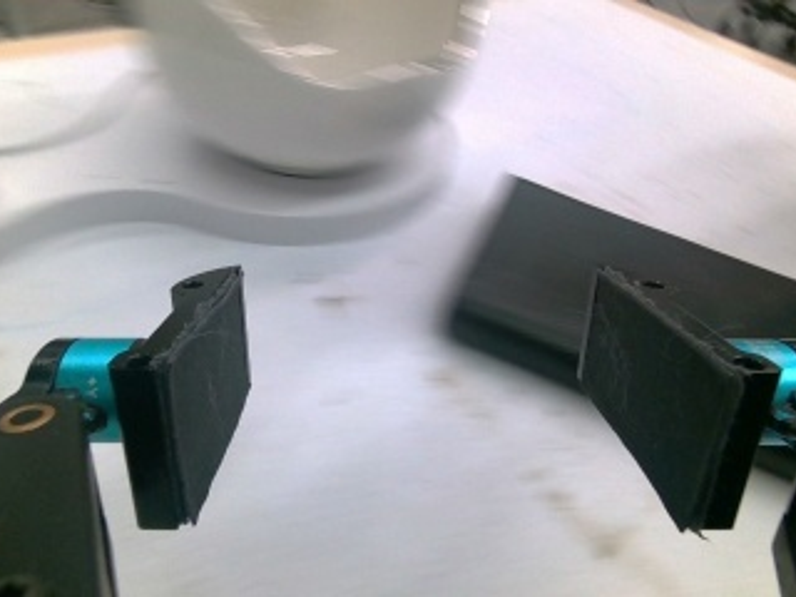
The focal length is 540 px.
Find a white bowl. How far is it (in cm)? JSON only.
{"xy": [312, 80], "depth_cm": 17.6}
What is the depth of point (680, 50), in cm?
47.0
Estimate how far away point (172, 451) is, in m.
0.07
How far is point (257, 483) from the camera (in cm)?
15.4
